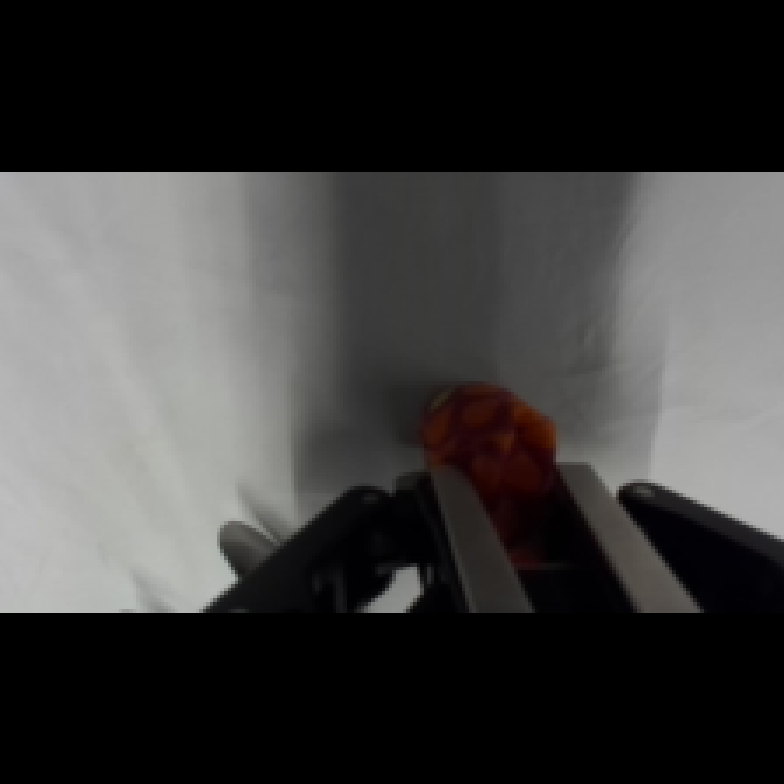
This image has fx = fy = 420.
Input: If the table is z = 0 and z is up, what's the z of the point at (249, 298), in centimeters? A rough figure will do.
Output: It's 0 centimetres up.
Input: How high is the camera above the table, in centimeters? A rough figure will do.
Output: It's 15 centimetres up.
